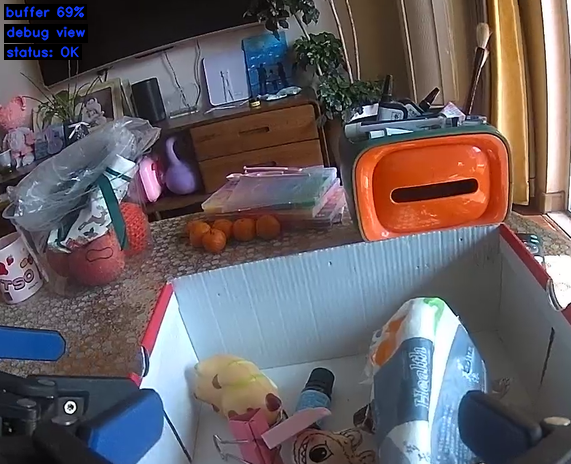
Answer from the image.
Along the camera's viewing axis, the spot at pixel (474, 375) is 9 inches out.
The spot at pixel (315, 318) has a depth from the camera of 15 inches.
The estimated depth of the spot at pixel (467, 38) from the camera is 59 inches.
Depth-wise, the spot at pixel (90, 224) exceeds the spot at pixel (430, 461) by 17 inches.
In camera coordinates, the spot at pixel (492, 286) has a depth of 14 inches.
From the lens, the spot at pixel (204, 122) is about 71 inches away.
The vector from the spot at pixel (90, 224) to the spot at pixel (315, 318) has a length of 15 inches.
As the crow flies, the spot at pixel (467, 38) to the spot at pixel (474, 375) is 63 inches.
